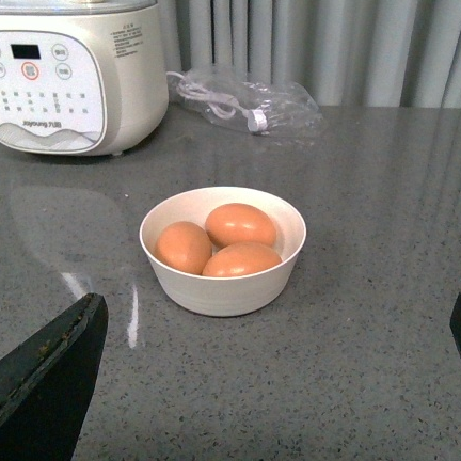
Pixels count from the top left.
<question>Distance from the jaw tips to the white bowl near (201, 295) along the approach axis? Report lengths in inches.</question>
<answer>5.1 inches</answer>
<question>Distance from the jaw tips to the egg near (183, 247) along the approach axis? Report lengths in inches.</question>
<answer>6.4 inches</answer>
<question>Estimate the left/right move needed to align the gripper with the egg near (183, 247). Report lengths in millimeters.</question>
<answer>left 45 millimeters</answer>
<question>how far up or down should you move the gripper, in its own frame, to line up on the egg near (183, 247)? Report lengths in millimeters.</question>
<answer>down 98 millimeters</answer>
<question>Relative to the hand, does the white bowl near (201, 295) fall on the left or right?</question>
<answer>left</answer>
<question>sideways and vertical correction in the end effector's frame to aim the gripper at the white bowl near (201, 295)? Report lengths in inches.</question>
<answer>left 1.2 inches and down 4.4 inches</answer>
